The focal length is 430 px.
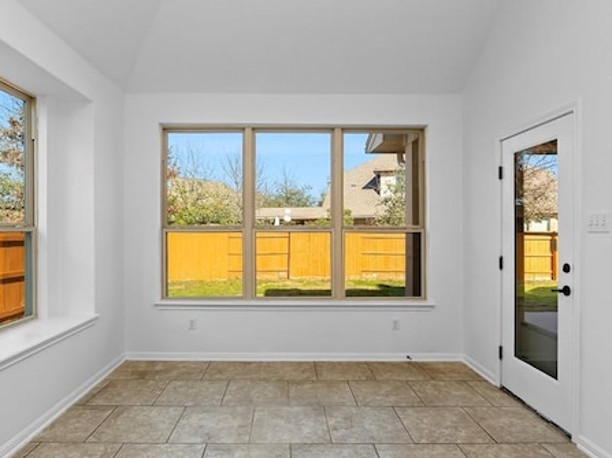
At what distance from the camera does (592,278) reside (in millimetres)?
2695

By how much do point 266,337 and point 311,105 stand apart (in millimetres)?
2427

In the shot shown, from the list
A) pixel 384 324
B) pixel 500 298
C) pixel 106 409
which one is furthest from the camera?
pixel 384 324

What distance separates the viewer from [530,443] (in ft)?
9.22

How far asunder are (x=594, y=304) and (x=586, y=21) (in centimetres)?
172

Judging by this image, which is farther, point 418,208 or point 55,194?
point 418,208

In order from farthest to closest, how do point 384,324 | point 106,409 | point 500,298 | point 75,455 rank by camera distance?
point 384,324, point 500,298, point 106,409, point 75,455

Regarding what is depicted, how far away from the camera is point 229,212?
14.9 feet

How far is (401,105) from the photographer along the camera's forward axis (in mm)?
4502

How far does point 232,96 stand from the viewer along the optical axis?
4382mm

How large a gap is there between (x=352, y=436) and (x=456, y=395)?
1.19 meters

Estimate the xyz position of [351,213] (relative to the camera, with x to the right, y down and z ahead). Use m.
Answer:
(0.47, -0.16, 4.65)

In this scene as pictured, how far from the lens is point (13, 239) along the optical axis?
3171mm

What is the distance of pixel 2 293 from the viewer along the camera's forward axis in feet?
9.95

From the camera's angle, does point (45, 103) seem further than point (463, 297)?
No

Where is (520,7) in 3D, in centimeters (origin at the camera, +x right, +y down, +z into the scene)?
(166, -173, 346)

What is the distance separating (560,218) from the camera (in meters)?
3.01

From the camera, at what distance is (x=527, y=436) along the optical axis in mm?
2899

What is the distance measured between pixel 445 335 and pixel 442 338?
0.04 m

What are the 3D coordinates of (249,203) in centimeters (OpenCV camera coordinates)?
(-60, -28, 454)

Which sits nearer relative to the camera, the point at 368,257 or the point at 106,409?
the point at 106,409

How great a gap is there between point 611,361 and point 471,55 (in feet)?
9.40

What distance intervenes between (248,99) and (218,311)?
221cm
